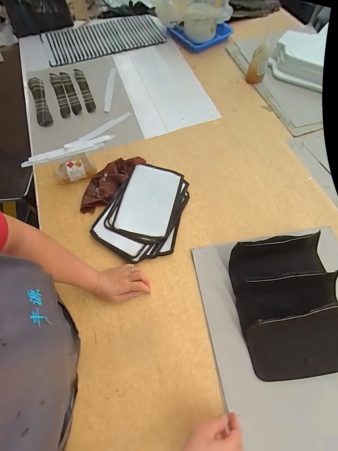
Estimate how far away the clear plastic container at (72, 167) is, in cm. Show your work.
Edges: (54, 175), (94, 162)
Actual size: about 12.6 cm
Size in pixels = sqrt((94 - 54)^2 + (175 - 162)^2) = 42 px
Focal length: about 200 px
Distance = focal length * actual size / size in pixels = 200 * 12.6 / 42 = 60.0 cm
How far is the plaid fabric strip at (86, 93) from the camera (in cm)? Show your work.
Edges: (77, 68), (92, 112)
Actual size: about 18.5 cm
Size in pixels = sqrt((92 - 77)^2 + (112 - 68)^2) = 46 px
Distance = focal length * actual size / size in pixels = 200 * 18.5 / 46 = 80.4 cm
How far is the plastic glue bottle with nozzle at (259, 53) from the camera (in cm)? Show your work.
Edges: (268, 28), (252, 84)
Actual size: about 20.4 cm
Size in pixels = sqrt((268 - 252)^2 + (84 - 28)^2) = 58 px
Distance = focal length * actual size / size in pixels = 200 * 20.4 / 58 = 70.3 cm
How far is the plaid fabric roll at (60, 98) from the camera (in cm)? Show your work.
Edges: (52, 73), (67, 118)
Actual size: about 18.2 cm
Size in pixels = sqrt((67 - 52)^2 + (118 - 73)^2) = 47 px
Distance = focal length * actual size / size in pixels = 200 * 18.2 / 47 = 77.4 cm
